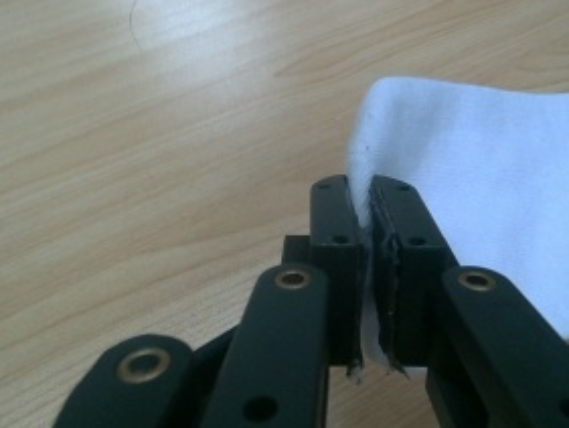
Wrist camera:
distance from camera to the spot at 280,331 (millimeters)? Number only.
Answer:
64
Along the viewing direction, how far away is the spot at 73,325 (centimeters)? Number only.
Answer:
14.9
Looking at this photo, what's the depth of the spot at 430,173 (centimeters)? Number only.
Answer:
14.3
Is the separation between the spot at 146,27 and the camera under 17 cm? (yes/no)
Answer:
no
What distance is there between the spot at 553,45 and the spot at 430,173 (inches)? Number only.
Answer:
5.0
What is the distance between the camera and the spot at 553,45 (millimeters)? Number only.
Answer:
206
